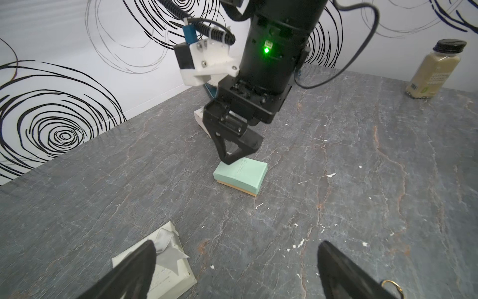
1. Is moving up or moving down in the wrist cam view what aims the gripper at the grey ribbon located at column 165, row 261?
Down
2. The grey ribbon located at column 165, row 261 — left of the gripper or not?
Yes
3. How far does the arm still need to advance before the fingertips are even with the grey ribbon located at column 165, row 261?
54 mm
